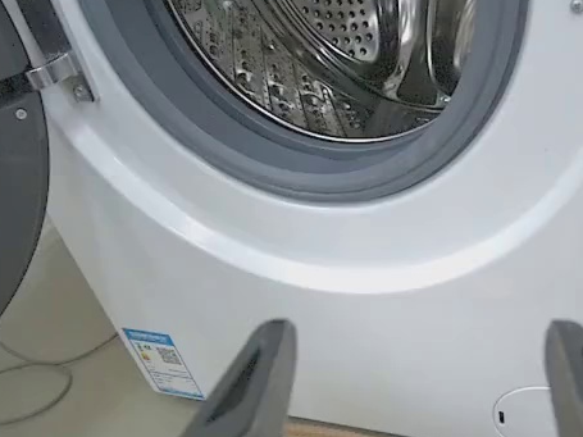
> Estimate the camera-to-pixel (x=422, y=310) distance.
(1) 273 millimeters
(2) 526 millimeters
(2) 526 millimeters
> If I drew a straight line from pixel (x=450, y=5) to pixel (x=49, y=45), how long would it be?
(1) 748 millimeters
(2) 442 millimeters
(2) 442 millimeters
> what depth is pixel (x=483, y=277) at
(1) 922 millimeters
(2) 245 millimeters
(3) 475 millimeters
(3) 475 millimeters
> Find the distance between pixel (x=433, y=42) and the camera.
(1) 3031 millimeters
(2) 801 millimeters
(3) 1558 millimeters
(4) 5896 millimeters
(2) 801 millimeters
